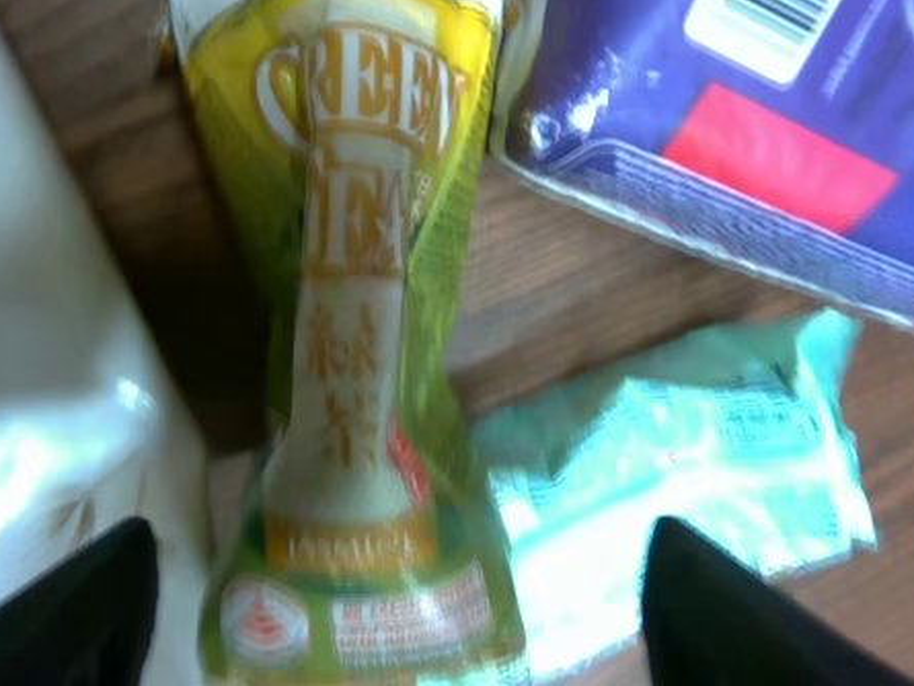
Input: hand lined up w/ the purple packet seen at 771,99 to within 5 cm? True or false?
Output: False
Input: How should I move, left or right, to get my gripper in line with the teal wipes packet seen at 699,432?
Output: The teal wipes packet seen at 699,432? right.
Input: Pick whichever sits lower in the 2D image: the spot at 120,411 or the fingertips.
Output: The fingertips are lower in the 2D image.
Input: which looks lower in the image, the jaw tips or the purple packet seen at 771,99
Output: In the image, the jaw tips appear lower than the purple packet seen at 771,99.
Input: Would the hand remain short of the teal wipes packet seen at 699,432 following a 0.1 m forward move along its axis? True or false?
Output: False
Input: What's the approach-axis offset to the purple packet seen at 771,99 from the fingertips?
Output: Around 2.6 cm forward.
